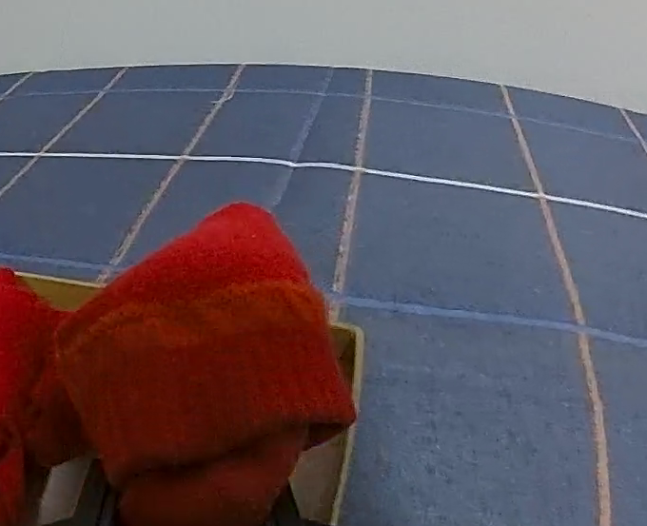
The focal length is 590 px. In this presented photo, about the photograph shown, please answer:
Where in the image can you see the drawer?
(351, 358)

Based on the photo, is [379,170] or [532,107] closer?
[379,170]

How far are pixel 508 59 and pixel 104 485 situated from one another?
0.359 metres

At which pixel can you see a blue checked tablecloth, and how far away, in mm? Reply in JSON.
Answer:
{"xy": [603, 339], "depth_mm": 167}

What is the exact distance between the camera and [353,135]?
26.9cm

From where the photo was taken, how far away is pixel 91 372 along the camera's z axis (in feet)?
0.296

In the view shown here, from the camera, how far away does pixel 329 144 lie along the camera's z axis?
261 mm

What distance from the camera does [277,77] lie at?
33.1 cm

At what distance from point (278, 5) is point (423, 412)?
30.2 cm

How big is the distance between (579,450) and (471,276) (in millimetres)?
70

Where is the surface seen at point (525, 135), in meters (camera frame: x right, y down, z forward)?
(0.102, -0.063, 0.275)

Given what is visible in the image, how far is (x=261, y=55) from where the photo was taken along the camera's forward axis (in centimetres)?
38.4

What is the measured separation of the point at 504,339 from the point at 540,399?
0.023 metres

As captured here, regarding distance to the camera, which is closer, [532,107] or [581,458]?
[581,458]

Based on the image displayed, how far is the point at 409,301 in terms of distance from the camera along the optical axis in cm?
17.8

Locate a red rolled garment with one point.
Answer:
(213, 377)

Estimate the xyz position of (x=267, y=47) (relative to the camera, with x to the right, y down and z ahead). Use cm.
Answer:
(-3.2, -14.7, 38.0)

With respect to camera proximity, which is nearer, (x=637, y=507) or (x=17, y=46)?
(x=637, y=507)

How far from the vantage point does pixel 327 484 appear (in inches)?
5.05

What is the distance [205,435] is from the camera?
0.278 feet
